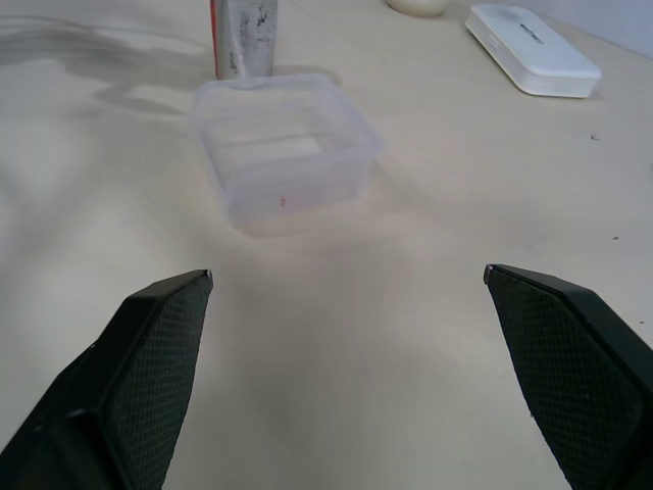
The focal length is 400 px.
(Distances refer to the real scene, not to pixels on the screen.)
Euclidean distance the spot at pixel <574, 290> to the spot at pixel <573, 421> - 0.023 meters
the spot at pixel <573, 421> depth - 0.068 meters
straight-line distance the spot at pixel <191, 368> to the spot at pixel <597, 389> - 0.076 meters
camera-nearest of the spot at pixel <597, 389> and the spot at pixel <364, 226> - the spot at pixel <597, 389>
